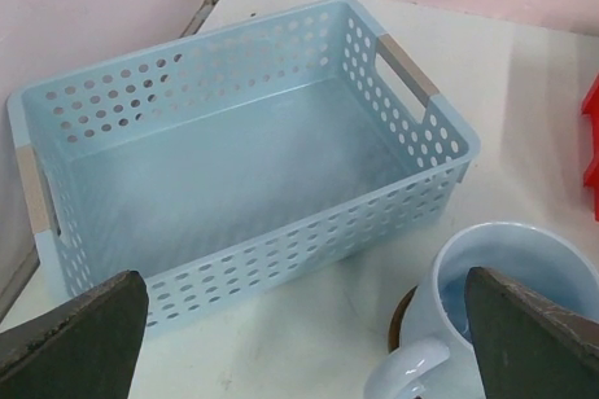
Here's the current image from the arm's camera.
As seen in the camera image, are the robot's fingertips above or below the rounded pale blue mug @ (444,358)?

The robot's fingertips appear above the rounded pale blue mug @ (444,358) in the camera image.

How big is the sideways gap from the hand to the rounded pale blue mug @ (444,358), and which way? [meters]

Should be 0.069 m right.

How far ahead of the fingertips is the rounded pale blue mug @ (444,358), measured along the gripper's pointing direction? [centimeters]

Around 4.4 cm forward.

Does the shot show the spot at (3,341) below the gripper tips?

Yes.

